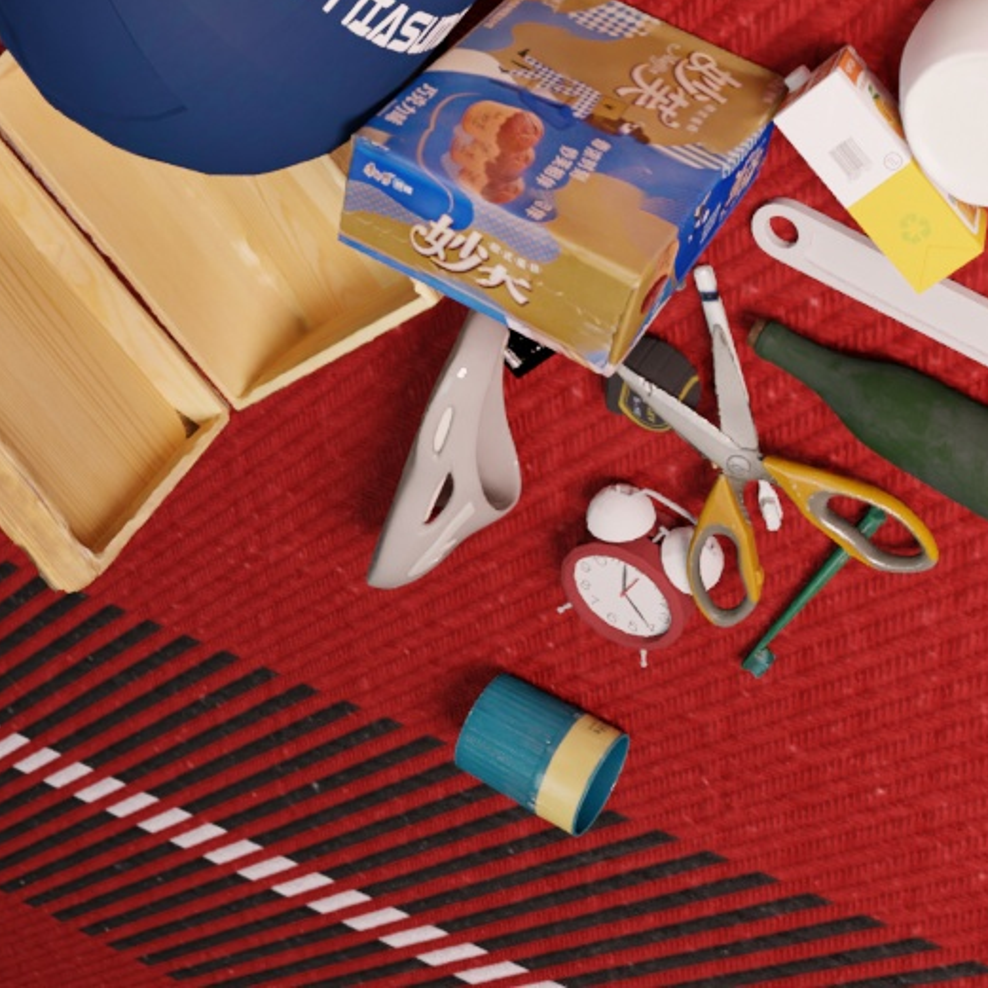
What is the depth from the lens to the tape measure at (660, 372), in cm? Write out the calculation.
Edges: (683, 353), (629, 420)
Real size across the view ≈ 5.3 cm
Size in the image = √((683 - 629)² + (420 - 353)²) = 86 px
Focal length ≈ 1740 px
Distance from the camera = focal length · real size / size in the image = 1740 · 5.3 / 86 = 107.2 cm
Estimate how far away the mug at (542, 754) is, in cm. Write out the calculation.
Edges: (467, 717), (612, 789)
Real size across the view ≈ 12.1 cm
Size in the image = √((612 - 467)² + (789 - 717)²) = 162 px
Distance from the camera = focal length · real size / size in the image = 1740 · 12.1 / 162 = 130.0 cm
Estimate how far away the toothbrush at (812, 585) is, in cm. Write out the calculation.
Edges: (878, 508), (748, 673)
Real size across the view ≈ 13.4 cm
Size in the image = √((878 - 748)² + (673 - 508)²) = 210 px
Distance from the camera = focal length · real size / size in the image = 1740 · 13.4 / 210 = 111.0 cm
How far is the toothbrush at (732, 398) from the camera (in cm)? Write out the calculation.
Edges: (694, 268), (770, 532)
Real size across the view ≈ 16.6 cm
Size in the image = √((770 - 694)² + (532 - 268)²) = 275 px
Distance from the camera = focal length · real size / size in the image = 1740 · 16.6 / 275 = 105.0 cm
